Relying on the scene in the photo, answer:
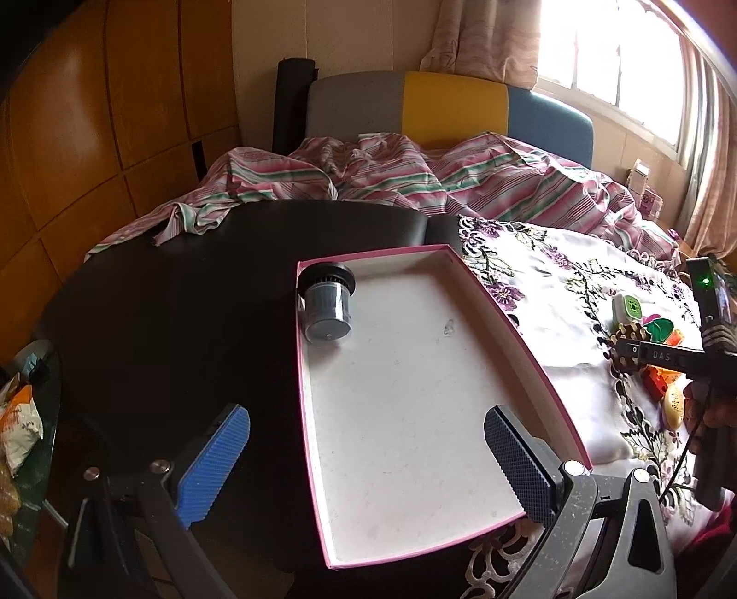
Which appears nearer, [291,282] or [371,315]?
[371,315]

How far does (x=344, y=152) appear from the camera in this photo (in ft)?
2.521

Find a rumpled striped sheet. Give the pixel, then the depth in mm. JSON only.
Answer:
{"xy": [415, 180], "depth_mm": 629}

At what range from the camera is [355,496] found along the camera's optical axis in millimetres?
166

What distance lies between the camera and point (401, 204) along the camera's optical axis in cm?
57.0

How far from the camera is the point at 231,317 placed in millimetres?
303

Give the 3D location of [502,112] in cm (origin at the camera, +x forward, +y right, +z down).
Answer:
(69.7, 47.5, -73.2)

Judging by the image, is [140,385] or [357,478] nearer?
[357,478]

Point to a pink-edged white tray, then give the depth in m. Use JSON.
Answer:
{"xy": [430, 391], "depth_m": 0.225}

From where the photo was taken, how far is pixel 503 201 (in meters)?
0.607

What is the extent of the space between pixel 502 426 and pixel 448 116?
3.375 feet

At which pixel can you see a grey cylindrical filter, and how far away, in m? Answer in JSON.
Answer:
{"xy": [326, 302], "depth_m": 0.248}

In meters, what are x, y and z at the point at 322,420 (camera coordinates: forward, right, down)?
(0.209, -0.034, 0.076)

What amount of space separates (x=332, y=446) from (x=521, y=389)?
6.57 inches

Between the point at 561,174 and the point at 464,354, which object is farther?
the point at 561,174

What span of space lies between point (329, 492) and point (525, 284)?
340 mm

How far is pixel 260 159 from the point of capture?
635 millimetres

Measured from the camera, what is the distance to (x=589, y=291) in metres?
0.341

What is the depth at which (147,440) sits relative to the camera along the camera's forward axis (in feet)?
0.615

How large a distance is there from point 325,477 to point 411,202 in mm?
569
